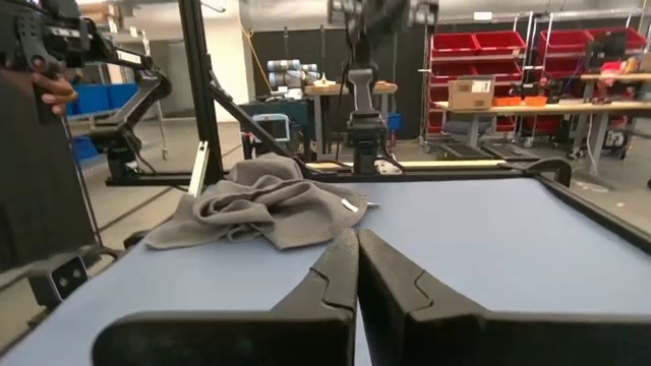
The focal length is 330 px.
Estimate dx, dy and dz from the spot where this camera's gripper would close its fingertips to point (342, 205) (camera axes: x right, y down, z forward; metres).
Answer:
(0.017, 0.016, 0.419)

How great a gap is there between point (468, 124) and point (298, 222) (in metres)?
3.083

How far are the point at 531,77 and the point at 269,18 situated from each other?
331.9cm

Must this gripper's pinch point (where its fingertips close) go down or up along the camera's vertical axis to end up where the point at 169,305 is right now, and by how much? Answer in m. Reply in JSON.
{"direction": "down", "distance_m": 0.118}

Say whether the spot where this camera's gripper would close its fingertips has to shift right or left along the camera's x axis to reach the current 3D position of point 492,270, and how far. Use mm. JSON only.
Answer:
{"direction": "right", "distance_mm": 198}

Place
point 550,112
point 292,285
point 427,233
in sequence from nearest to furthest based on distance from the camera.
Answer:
1. point 292,285
2. point 427,233
3. point 550,112

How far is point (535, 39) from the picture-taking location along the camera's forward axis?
3.538 m

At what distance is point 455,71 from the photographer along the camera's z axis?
143.12 inches

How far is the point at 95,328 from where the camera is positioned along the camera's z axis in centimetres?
33.8

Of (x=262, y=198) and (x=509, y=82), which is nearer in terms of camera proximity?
(x=262, y=198)

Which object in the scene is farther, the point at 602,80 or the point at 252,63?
the point at 252,63

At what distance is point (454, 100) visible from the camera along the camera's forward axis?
2.663m

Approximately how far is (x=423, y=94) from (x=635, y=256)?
3763 millimetres

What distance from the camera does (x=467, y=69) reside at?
3.615m

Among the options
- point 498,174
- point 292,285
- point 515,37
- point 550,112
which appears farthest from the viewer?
point 515,37

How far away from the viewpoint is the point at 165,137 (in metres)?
4.718

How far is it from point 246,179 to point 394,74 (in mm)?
3732

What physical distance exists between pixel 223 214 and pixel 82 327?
215mm

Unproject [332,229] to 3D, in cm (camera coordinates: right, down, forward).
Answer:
(1.1, 6.7, 49.4)

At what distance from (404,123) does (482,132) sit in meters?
1.057

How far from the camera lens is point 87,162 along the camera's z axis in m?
3.704

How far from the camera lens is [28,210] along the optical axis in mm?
2011

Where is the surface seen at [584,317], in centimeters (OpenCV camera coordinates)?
(2.8, 1.5, 3.6)

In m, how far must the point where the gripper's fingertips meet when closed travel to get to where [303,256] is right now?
0.361

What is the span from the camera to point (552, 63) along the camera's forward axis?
352.8 cm

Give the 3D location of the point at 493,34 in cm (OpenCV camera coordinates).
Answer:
(181.9, -161.9, 352.5)
